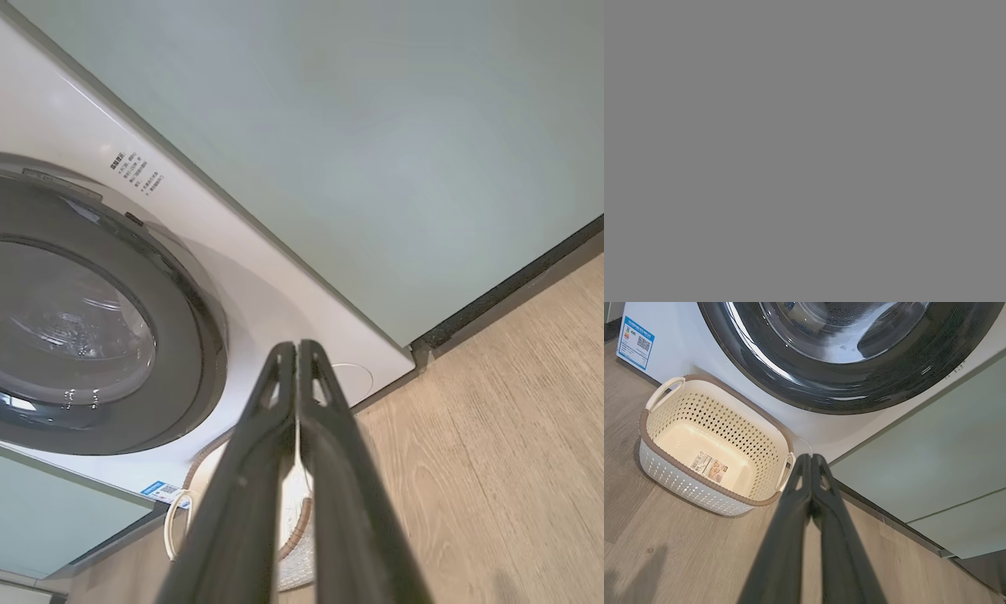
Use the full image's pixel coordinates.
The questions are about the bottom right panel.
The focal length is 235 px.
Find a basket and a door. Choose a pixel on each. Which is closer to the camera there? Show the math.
Basket: at (697, 421), depth ≈ 60.1 cm
Door: at (841, 388), depth ≈ 47.1 cm
Compare the depths: 47.1 < 60.1
Closer: door
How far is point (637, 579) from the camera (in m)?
0.383
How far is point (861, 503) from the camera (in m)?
0.883
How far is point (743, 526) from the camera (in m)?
0.552
